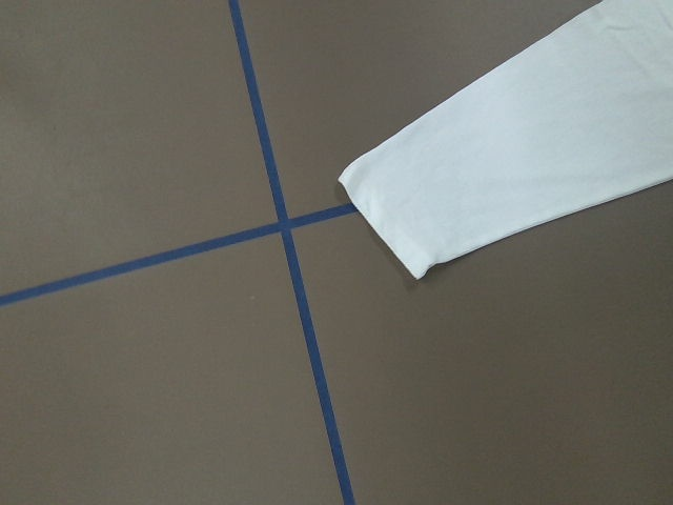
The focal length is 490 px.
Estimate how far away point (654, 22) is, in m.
0.473
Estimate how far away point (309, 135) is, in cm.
48.8
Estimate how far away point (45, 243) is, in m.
0.495
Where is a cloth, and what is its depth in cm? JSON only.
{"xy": [562, 132], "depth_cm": 46.9}
